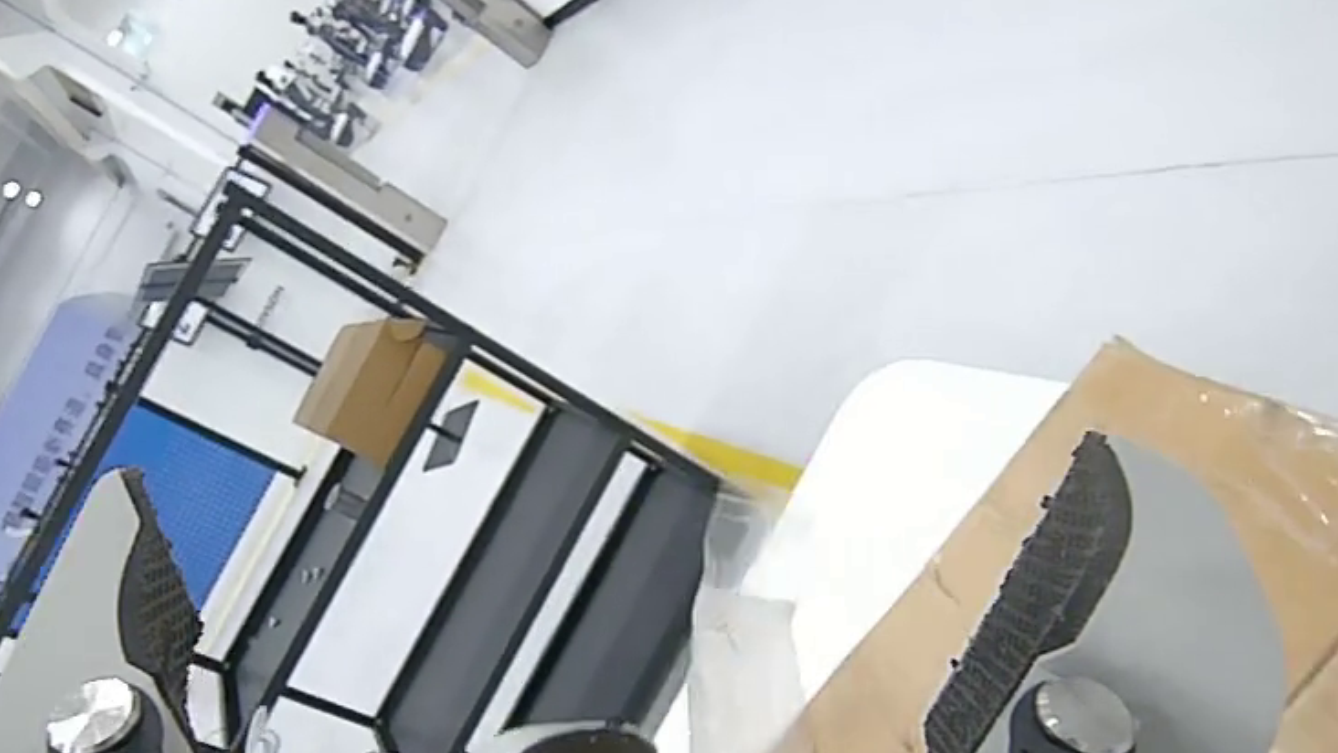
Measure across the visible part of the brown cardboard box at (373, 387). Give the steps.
Actual span ≈ 21.2 cm
Edge pixels: (344, 446), (408, 321)
Span in the image = √((408 - 344)² + (446 - 321)²) = 140 px
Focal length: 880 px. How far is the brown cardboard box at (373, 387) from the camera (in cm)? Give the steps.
Distance from the camera = focal length × actual span / span in the image = 880 × 21.2 / 140 = 133.3 cm
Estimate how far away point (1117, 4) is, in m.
1.443
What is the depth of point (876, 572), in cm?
52.7
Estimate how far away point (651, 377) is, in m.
2.127
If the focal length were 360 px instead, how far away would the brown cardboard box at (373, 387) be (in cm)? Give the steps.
Distance from the camera = focal length × actual span / span in the image = 360 × 21.2 / 140 = 54.5 cm
